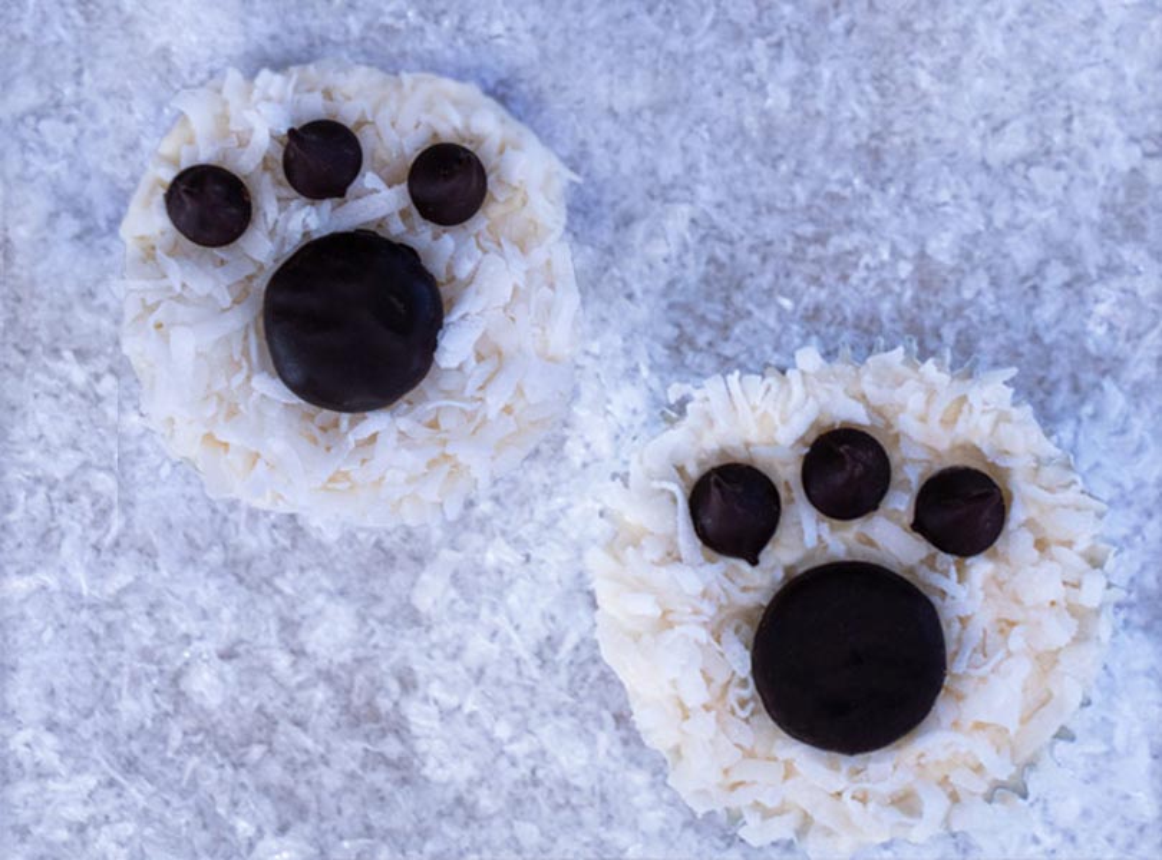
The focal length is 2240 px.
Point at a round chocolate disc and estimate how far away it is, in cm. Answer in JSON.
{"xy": [848, 657], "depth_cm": 34.7}
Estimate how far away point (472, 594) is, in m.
0.414
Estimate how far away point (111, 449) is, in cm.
41.8
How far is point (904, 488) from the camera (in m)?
0.360
